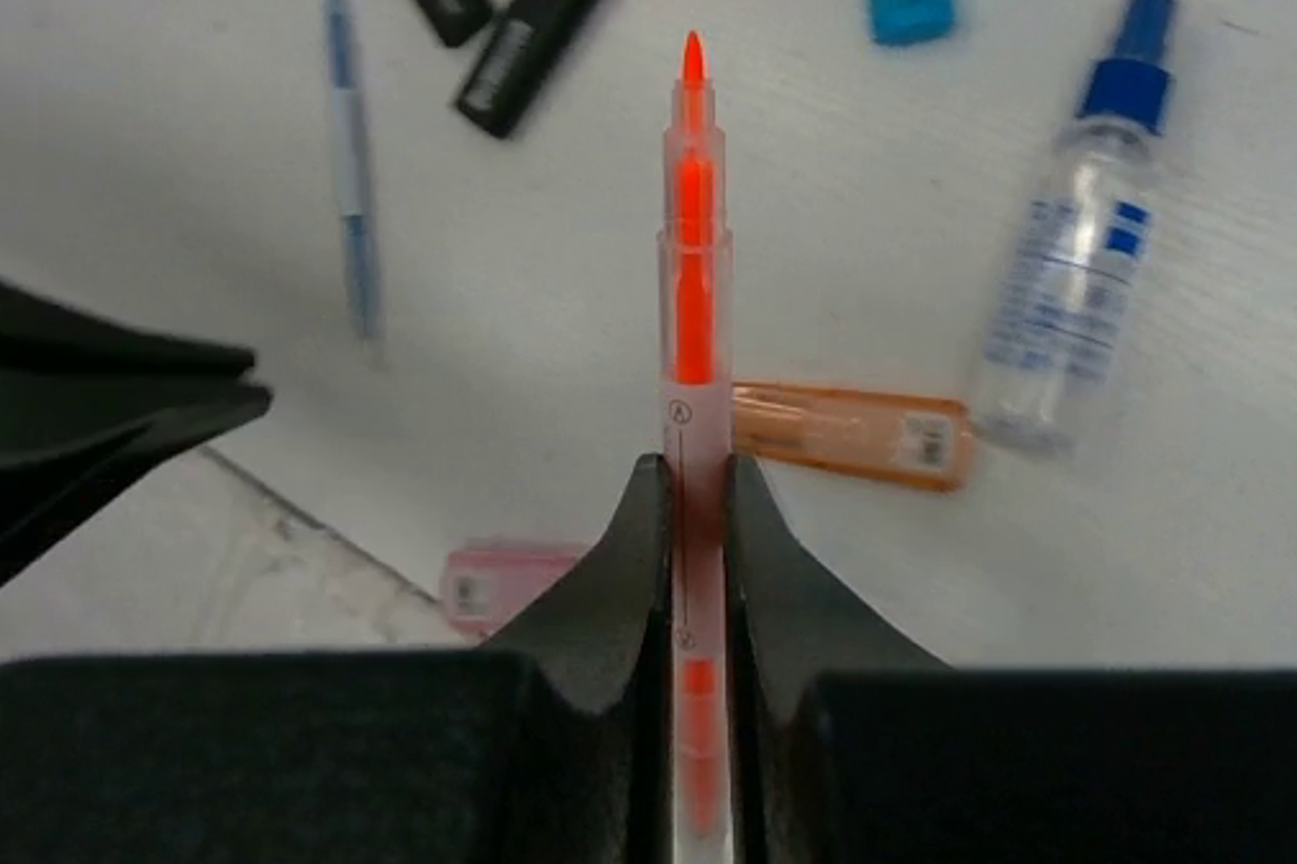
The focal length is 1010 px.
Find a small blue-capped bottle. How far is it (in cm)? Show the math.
Location: (1057, 329)
Opposite edges: (1037, 197), (1147, 232)
Span in the image = sqrt((1147 - 1037)^2 + (232 - 197)^2) = 115 px
Physical span: about 3.0 cm
Distance = focal length * physical span / span in the image = 1010 * 3.0 / 115 = 26.3 cm
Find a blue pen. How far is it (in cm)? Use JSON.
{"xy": [349, 137], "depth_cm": 36.7}
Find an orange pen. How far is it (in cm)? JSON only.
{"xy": [698, 411], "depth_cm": 13.6}
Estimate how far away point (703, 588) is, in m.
0.132
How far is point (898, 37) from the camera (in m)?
0.306
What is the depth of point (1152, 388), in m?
0.285
